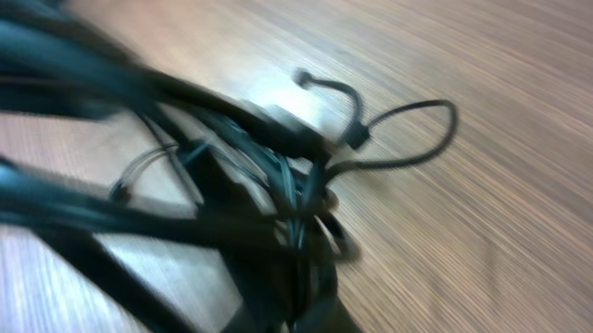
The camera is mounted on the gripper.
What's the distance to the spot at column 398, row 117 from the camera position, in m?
Estimated at 0.252 m.
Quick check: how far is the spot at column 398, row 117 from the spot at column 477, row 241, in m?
~0.111 m
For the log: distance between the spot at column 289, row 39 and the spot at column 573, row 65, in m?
Just about 0.247 m.
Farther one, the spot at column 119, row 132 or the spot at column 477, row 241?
The spot at column 119, row 132 is deeper.
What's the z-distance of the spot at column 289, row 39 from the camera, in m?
The depth is 0.318 m.
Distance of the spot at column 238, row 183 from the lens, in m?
About 0.256 m.
